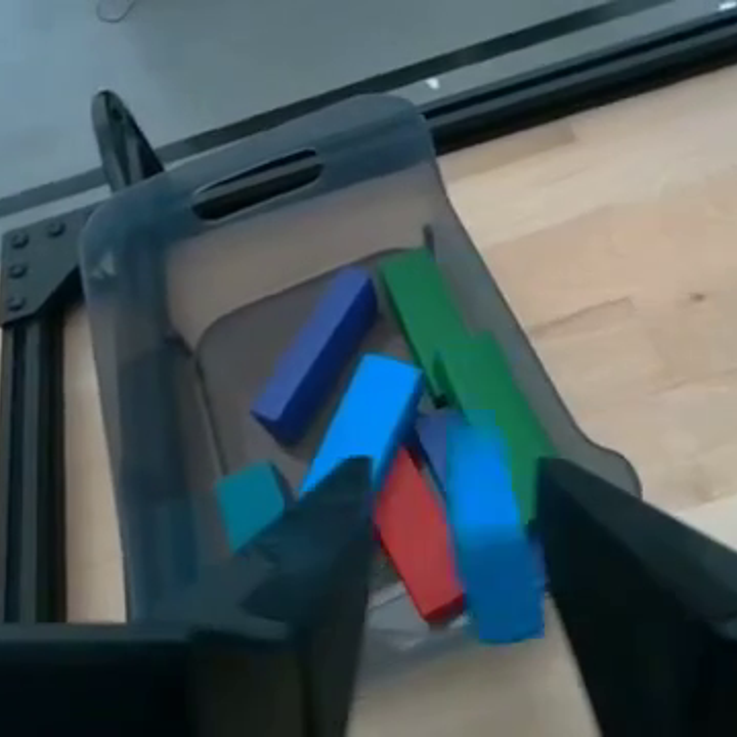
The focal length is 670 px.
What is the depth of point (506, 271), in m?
0.308
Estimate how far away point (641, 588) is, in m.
0.067
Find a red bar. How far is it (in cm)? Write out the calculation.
Position in the image: (414, 537)
Opposite edges: (389, 470), (451, 617)
Apparent span = sqrt((451 - 389)**2 + (617 - 470)**2) = 160 px
Real span ~ 5.6 cm
Distance = focal length * real span / apparent span = 670 * 5.6 / 160 = 23.4 cm
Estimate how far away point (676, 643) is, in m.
0.061
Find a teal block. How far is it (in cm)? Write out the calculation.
Position in the image: (246, 502)
Opposite edges: (222, 517), (285, 485)
Apparent span = sqrt((285 - 222)**2 + (517 - 485)**2) = 71 px
Real span ~ 2.7 cm
Distance = focal length * real span / apparent span = 670 * 2.7 / 71 = 25.5 cm
